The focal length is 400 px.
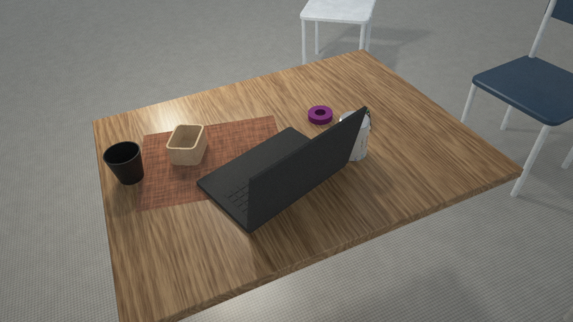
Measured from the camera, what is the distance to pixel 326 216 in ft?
2.887

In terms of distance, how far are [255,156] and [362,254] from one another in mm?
914

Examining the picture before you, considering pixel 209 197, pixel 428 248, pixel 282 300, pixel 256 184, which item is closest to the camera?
pixel 256 184

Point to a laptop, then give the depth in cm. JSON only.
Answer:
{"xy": [281, 174], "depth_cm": 76.4}

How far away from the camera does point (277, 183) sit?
77.5cm

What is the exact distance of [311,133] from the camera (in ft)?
3.611

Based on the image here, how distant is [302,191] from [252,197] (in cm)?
18.8

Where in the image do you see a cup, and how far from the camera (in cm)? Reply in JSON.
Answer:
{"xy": [126, 169], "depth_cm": 93.8}

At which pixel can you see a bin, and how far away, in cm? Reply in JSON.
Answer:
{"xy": [187, 140], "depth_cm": 109.6}

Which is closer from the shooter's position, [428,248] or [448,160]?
[448,160]

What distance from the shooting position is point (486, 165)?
974 mm

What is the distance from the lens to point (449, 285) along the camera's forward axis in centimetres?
159.6

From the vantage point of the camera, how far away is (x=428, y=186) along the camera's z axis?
36.71 inches

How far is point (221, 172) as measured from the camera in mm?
983

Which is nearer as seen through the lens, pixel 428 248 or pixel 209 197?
pixel 209 197

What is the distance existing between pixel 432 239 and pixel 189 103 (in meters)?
1.206

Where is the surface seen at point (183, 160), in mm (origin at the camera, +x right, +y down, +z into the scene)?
(-262, -2, 1014)

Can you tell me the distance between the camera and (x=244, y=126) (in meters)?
1.136

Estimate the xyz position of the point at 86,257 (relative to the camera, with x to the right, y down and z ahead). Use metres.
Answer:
(-0.895, 0.431, 1.782)

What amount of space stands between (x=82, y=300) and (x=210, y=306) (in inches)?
44.93
